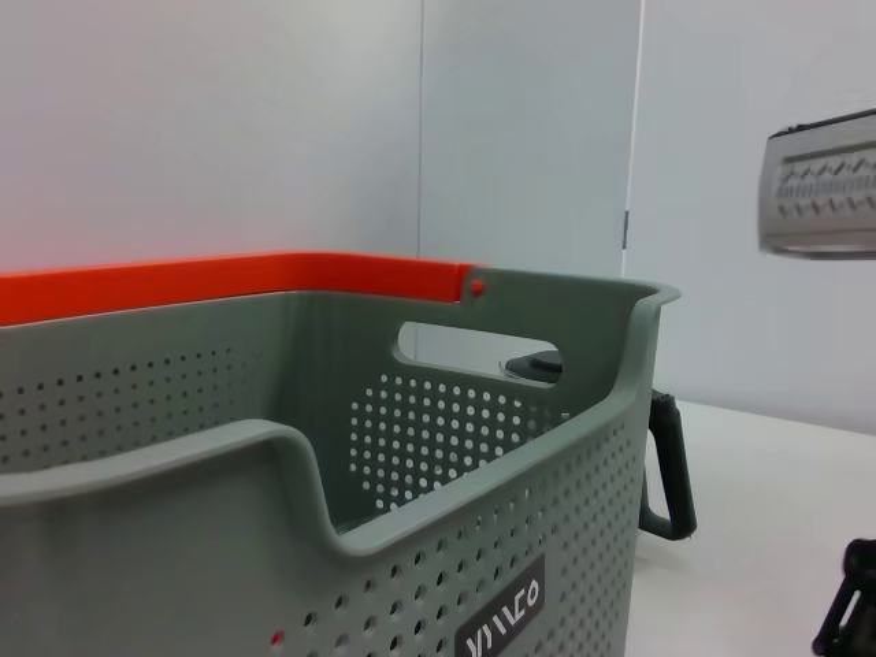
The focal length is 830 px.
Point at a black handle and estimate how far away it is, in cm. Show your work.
Pixel: (664, 423)
Edges: (667, 394), (667, 538)
Span in the image = 538 - 394 = 144 px
Actual span ≈ 9.3 cm
Distance from the camera = focal length × actual span / span in the image = 830 × 9.3 / 144 = 53.6 cm
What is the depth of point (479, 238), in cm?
71.0
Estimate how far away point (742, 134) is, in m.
0.87
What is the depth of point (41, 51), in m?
0.39
